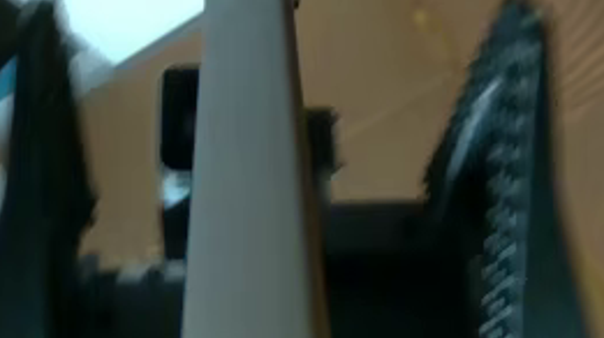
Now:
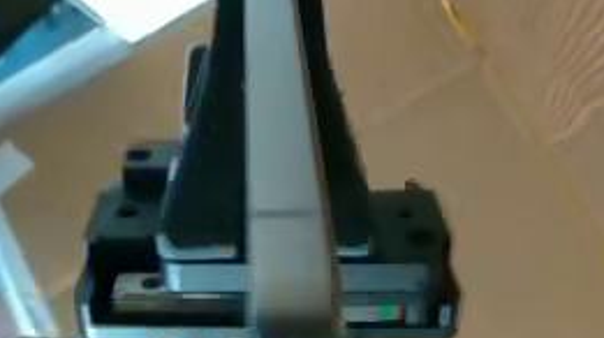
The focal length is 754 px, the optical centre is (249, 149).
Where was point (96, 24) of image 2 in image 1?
[79, 48]
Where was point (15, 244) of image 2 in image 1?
hidden
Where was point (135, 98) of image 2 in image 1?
[119, 119]
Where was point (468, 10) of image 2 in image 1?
[442, 22]
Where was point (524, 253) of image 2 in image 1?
hidden
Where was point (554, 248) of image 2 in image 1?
hidden
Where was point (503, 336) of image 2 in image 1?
out of view
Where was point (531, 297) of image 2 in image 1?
hidden
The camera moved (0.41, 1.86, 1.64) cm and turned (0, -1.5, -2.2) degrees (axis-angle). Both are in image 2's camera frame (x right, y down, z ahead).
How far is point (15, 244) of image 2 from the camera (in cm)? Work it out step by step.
Match in image 1: hidden, so can't triangulate
Depth by eye ≈ 81.8 cm
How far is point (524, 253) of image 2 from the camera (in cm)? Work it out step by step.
Match in image 1: hidden, so can't triangulate
Depth by eye ≈ 78.7 cm
